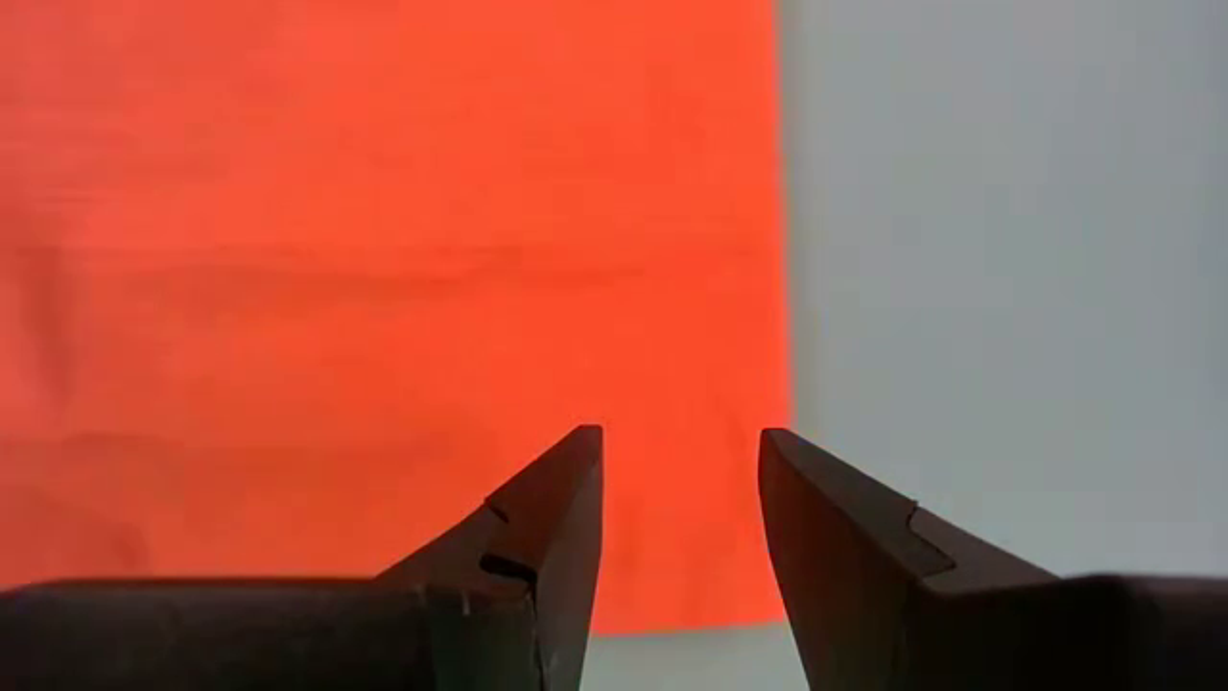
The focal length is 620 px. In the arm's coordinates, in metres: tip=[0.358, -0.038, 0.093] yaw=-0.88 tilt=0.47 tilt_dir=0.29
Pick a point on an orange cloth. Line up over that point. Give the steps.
Orange cloth: pixel (390, 219)
Spot straight below the gripper: (602, 428)
Gap right in the picture ≈ -0.064 m
Gap up in the picture ≈ 0.062 m
Picture right, in the arm's axes = (cos(yaw), sin(yaw)) = (cos(-0.88), sin(-0.88)) = (0.637, -0.771)
Picture up, in the arm's axes = (-sin(yaw), cos(yaw)) = (0.771, 0.637)
Move = gap right * picture right + gap up * picture up = -0.064 * (0.637, -0.771) + 0.062 * (0.771, 0.637) = (0.007, 0.089) m
New position = tip + move = (0.358, -0.038) + (0.007, 0.089) = (0.365, 0.051) m
Length of the move = sqrt(0.007^2 + 0.089^2) = 0.089 m
Lined up already (within 0.02 m)? 0.089 >= 0.02, so no
